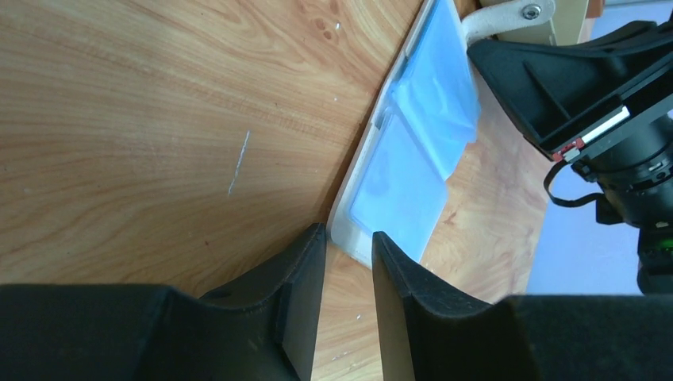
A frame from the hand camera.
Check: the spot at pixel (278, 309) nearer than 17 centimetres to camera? yes
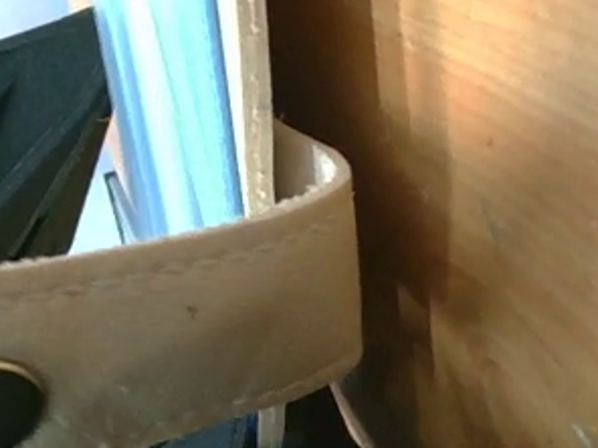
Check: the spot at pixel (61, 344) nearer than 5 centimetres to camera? no
